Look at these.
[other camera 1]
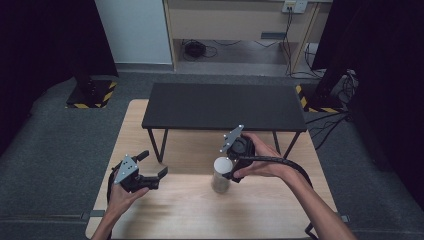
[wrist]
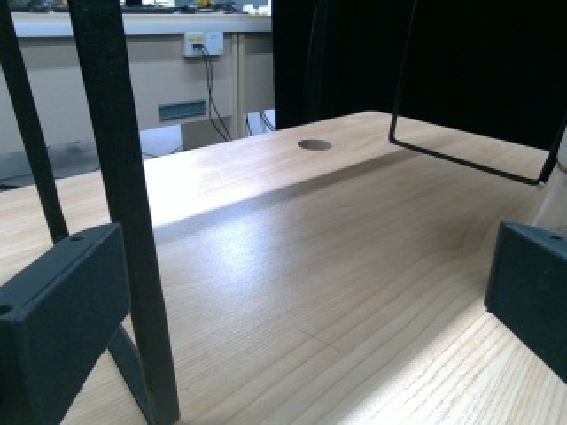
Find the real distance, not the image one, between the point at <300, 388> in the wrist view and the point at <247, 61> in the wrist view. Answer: 7.0 feet
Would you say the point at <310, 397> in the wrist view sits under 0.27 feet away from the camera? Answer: no
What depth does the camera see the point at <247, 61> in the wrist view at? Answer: 7.0 feet
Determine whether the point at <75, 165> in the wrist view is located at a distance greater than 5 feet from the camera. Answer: yes
